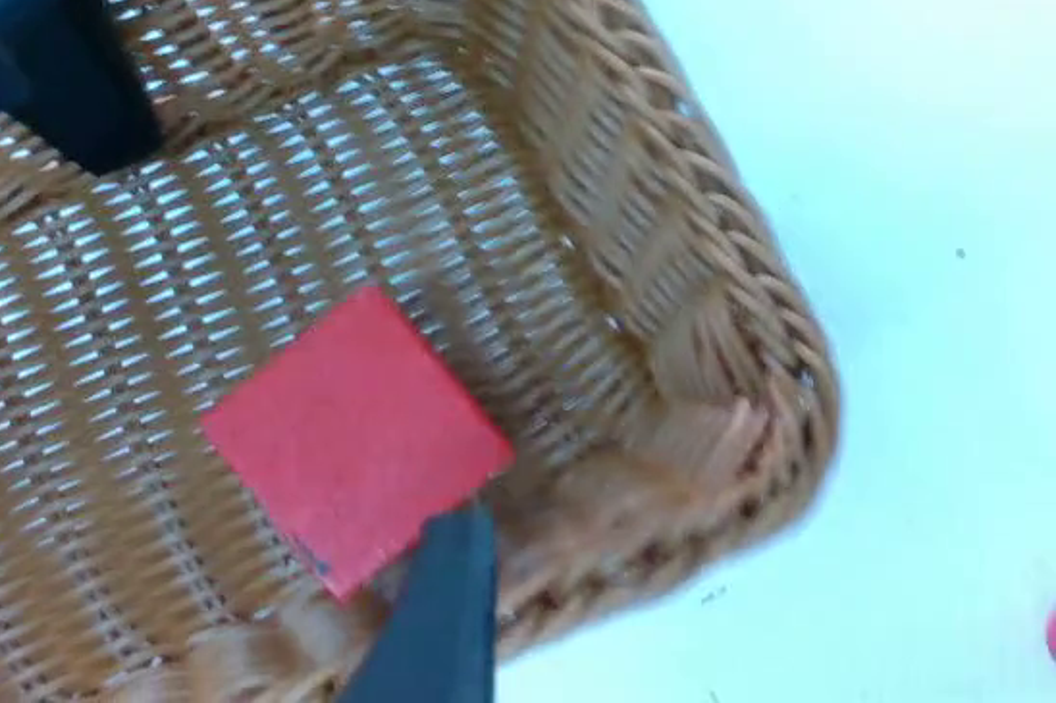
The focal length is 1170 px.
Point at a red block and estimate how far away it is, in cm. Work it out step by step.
Location: (355, 438)
Edges: (268, 511), (444, 368)
Size in the image = √((444 − 268)² + (511 − 368)²) = 227 px
Actual size ≈ 5.0 cm
Depth = focal length × actual size ÷ size in the image = 1170 × 5.0 ÷ 227 = 25.8 cm
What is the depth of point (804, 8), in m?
0.530
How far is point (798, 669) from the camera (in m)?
0.441
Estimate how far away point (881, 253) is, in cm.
49.3
